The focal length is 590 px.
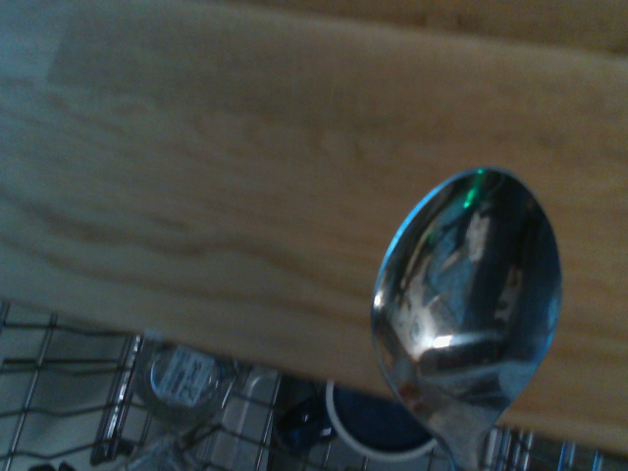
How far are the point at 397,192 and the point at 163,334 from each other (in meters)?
0.102

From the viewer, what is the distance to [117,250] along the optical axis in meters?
0.232

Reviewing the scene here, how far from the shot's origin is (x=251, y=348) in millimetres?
216

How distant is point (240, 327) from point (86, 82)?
122 mm

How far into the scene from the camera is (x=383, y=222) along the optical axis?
217 millimetres

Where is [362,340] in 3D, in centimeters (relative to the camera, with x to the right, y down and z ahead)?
(1.7, 3.9, 21.0)

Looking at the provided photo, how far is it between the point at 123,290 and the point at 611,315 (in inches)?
6.86

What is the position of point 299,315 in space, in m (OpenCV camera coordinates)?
(-0.006, 0.031, 0.216)

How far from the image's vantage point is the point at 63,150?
24.5 centimetres

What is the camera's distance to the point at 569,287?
0.203m

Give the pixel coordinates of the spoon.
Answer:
[466,295]

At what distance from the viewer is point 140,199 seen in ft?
0.771

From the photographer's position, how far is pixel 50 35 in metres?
0.257

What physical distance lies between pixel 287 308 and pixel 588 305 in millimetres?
103

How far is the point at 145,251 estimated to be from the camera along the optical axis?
0.756 ft
